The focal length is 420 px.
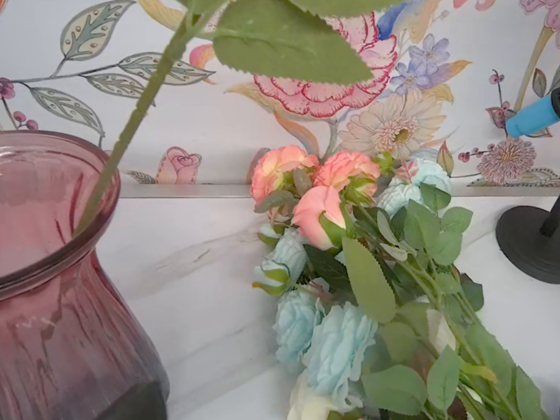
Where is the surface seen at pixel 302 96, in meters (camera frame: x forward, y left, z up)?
(0.487, -0.028, 0.125)

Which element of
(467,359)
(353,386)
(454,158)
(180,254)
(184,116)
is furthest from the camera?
(454,158)

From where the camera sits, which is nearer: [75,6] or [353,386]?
[353,386]

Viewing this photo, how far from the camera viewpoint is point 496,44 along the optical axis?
441 millimetres

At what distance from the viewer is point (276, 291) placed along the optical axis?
37.9cm

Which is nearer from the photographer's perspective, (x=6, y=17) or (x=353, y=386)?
(x=353, y=386)

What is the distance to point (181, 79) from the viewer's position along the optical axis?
474 millimetres

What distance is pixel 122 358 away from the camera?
29.3cm

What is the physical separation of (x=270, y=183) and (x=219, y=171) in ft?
0.525

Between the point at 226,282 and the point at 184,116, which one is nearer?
the point at 226,282

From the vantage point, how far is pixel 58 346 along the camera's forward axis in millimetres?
251

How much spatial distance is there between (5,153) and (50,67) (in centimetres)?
27.0

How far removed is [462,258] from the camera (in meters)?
0.471

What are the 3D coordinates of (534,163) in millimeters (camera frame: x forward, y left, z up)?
(562, -379, 64)

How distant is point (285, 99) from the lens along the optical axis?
1.608 feet

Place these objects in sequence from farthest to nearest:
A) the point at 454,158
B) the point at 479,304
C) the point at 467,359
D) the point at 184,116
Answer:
the point at 454,158, the point at 184,116, the point at 479,304, the point at 467,359

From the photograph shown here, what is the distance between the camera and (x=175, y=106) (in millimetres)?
497

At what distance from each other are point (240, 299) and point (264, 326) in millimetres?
37

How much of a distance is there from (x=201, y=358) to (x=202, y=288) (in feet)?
0.224

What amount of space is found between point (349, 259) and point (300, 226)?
0.078 metres

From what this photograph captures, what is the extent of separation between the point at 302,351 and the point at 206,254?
6.50 inches

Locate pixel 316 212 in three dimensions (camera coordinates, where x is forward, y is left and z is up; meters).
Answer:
(0.362, -0.033, -0.001)

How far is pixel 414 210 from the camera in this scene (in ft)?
1.353
